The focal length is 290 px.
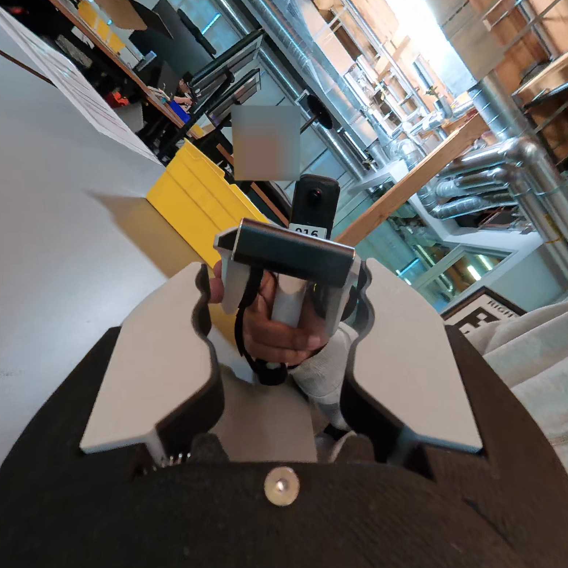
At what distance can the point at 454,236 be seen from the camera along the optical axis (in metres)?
4.265

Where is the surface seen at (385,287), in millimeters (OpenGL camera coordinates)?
(38, -2, -107)

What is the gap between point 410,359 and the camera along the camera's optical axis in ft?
0.255

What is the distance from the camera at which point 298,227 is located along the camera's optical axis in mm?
303

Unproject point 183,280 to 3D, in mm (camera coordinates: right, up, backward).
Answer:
(-38, 1, -112)

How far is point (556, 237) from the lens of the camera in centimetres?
250.1

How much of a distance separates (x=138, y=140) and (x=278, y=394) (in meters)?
0.652

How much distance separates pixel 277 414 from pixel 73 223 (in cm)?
24.6

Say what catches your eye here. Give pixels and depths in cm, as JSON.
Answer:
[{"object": "grey table", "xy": [12, 258], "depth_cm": 16.9}, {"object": "pale sleeve", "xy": [561, 353], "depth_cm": 31.9}, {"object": "marker card", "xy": [481, 311], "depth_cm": 91.8}]

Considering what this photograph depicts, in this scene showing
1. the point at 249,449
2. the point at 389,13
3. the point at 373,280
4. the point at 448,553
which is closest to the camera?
the point at 448,553

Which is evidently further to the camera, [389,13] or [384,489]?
[389,13]

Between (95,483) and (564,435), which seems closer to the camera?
(95,483)

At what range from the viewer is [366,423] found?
0.069m

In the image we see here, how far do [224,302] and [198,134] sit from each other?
14.783 feet

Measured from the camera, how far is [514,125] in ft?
7.660

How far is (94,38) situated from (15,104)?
7.715 feet

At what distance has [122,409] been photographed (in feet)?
0.219

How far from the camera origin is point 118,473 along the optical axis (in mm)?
55
